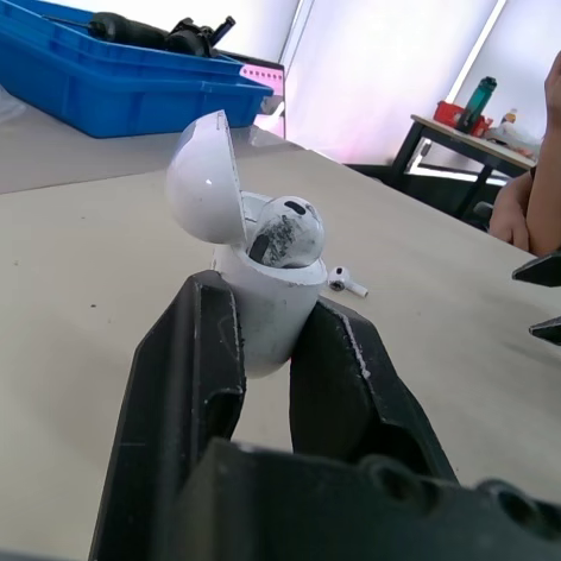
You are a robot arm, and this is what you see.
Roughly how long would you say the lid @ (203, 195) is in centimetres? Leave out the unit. 2.1
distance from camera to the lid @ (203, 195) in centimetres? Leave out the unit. 7.2
